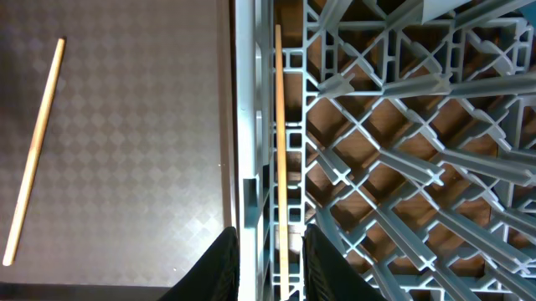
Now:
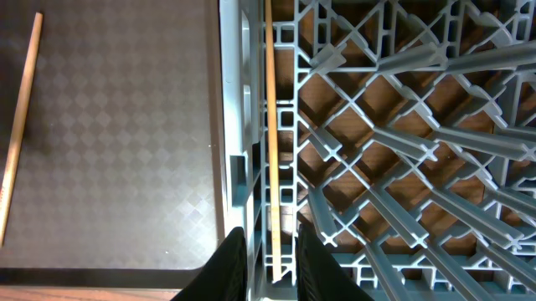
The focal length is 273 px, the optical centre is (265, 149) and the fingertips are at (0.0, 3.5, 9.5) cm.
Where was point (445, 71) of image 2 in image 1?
[448, 95]
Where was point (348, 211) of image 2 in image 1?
[355, 230]
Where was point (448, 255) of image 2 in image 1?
[456, 276]
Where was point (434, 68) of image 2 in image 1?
[438, 93]
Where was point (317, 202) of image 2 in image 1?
[325, 222]
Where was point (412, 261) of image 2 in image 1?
[420, 282]
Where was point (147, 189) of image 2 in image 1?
[157, 206]
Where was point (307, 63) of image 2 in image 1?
[315, 87]
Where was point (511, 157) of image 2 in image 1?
[515, 182]
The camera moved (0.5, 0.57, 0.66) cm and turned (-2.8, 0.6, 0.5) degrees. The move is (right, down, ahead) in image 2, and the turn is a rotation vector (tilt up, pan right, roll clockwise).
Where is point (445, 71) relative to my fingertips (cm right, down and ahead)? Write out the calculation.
Same point in image 1: (448, 95)
Lens distortion: small
With the camera's turn undone = (448, 95) rotated by (2.8, -0.6, -0.5) degrees = (445, 80)
Disparity in y = 80 - 71 = 9 px, too small to triangulate
Depth ≈ 21.2 cm
Right of the camera = (x - centre x) × depth / focal length = (445 - 265) × 21.2 / 273 = 14.0 cm
Down from the camera = (y - centre y) × depth / focal length = (71 - 149) × 21.2 / 273 = -6.1 cm
Offset = (right, down, depth) - fingertips = (14.0, -6.1, 21.2) - (0.0, 3.5, 9.5) = (14.0, -9.6, 11.7) cm
Between the fingers? no
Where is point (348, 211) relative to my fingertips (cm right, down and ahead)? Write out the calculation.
Same point in image 1: (355, 230)
Lens distortion: small
With the camera's turn undone = (355, 230) rotated by (2.8, -0.6, -0.5) degrees = (351, 215)
Disparity in y = 215 - 211 = 4 px, too small to triangulate
Depth ≈ 24.1 cm
Right of the camera = (x - centre x) × depth / focal length = (348 - 265) × 24.1 / 273 = 7.3 cm
Down from the camera = (y - centre y) × depth / focal length = (211 - 149) × 24.1 / 273 = 5.5 cm
Offset = (right, down, depth) - fingertips = (7.3, 5.5, 24.1) - (0.0, 3.5, 9.5) = (7.3, 2.0, 14.6) cm
Between the fingers? no
